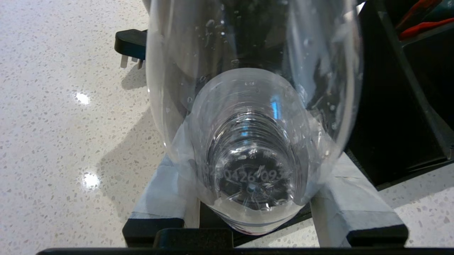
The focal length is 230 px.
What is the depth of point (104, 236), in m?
0.208
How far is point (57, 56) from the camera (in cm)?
29.0
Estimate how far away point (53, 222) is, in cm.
21.6
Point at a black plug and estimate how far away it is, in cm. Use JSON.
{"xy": [131, 44], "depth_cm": 22.5}
